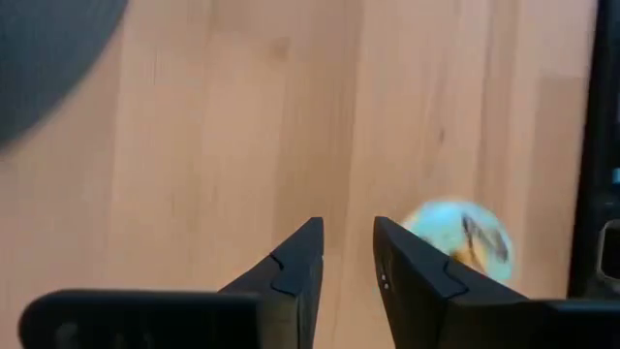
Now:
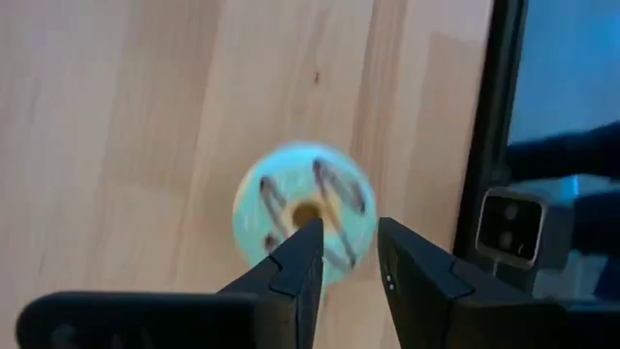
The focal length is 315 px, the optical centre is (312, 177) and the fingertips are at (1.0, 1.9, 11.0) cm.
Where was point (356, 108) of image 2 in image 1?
[475, 158]
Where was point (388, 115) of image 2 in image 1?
[504, 161]
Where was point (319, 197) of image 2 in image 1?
[467, 248]
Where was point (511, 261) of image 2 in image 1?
out of view
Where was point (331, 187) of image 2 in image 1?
[478, 241]
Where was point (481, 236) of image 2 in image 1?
[604, 267]
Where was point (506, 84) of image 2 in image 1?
[610, 115]
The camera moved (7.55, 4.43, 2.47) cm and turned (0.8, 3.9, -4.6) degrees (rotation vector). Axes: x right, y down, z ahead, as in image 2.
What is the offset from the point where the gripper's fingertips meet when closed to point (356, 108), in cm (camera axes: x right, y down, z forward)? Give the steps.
In image 1: (475, 158)
Lens distortion: small
With the camera's turn undone = (475, 158) rotated by (-0.8, -3.9, 4.6) degrees = (449, 175)
Disparity in x = 449 − 356 = 93 px
Pixels from centre = 449 − 312 = 137 px
Depth = (focal length × move right − pixels from centre × move ahead) ÷ disparity = (315 × 7.55 − 137 × 2.47) ÷ 93 = (2378.25 − 338.39) ÷ 93 = 2039.86 ÷ 93 = 21.9 cm
Right of the camera = (x − centre x) × depth ÷ focal length = (356 − 312) × 21.9 ÷ 315 = 3.1 cm
Down from the camera = (y − centre y) × depth ÷ focal length = (108 − 177) × 21.9 ÷ 315 = -4.8 cm
From the fingertips = (right, down, depth) − fingertips = (3.1, -4.8, 21.9) − (1.0, 1.9, 11.0) = (2.1, -6.7, 10.9) cm
Between the fingers? no
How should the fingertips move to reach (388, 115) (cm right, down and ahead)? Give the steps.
In image 1: (504, 161)
Lens distortion: small
With the camera's turn undone = (504, 161) rotated by (-0.8, -3.9, 4.6) degrees = (476, 180)
Disparity in x = 476 − 388 = 88 px
Pixels from centre = 476 − 312 = 164 px
Depth = (focal length × move right − pixels from centre × move ahead) ÷ disparity = (315 × 7.55 − 164 × 2.47) ÷ 88 = (2378.25 − 405.08) ÷ 88 = 1973.17 ÷ 88 = 22.4 cm
Right of the camera = (x − centre x) × depth ÷ focal length = (388 − 312) × 22.4 ÷ 315 = 5.4 cm
Down from the camera = (y − centre y) × depth ÷ focal length = (115 − 177) × 22.4 ÷ 315 = -4.4 cm
From the fingertips = (right, down, depth) − fingertips = (5.4, -4.4, 22.4) − (1.0, 1.9, 11.0) = (4.4, -6.3, 11.4) cm
Between the fingers? no
